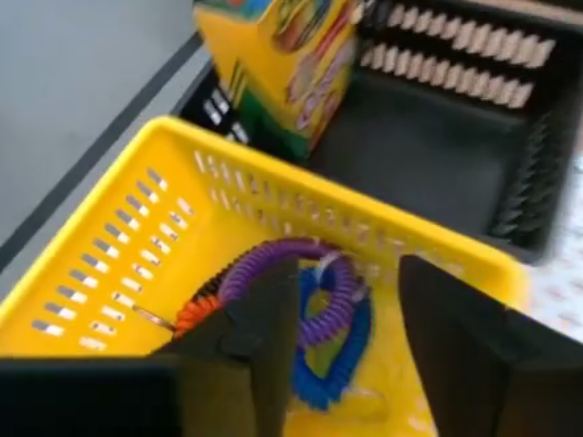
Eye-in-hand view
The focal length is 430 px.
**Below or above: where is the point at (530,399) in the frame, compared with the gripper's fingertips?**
Below.

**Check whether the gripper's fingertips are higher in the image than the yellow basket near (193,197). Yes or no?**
No.

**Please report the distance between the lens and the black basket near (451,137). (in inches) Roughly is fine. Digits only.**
9

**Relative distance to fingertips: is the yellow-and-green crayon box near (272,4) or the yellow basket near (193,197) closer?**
yellow-and-green crayon box

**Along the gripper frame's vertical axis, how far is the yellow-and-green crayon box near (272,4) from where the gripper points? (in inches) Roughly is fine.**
3 up

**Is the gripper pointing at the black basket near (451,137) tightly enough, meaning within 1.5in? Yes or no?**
No.

